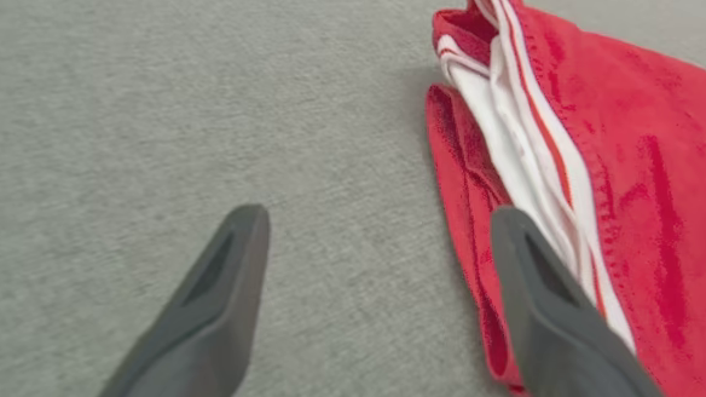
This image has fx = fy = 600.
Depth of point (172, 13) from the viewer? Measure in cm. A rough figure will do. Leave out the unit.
24

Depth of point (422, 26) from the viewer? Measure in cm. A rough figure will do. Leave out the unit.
27

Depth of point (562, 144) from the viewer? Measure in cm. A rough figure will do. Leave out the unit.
19

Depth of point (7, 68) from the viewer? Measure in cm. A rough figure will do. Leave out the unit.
19

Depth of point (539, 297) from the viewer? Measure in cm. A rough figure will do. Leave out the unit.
8

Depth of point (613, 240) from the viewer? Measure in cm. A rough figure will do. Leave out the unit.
17

